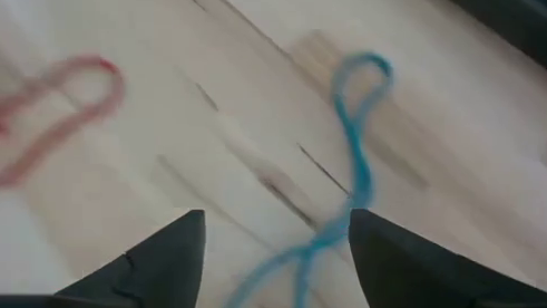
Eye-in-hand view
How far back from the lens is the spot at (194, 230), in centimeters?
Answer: ~8.8 centimeters
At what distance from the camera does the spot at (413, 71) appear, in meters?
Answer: ~0.182 meters
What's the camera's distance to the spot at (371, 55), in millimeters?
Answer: ~183 millimeters
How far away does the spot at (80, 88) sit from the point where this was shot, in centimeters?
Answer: ~15.6 centimeters
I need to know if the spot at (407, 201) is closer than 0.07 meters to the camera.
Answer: no
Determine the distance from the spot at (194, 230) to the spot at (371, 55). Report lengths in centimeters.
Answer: ~13.4 centimeters
